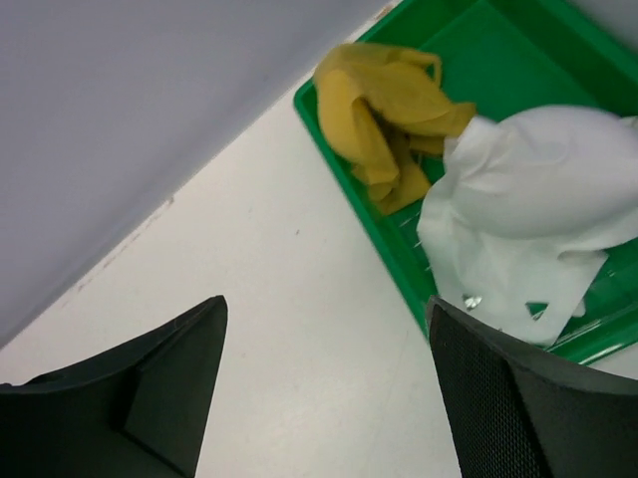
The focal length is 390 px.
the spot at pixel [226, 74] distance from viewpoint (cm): 52
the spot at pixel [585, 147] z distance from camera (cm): 24
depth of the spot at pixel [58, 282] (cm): 69
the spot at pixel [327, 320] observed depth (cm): 43
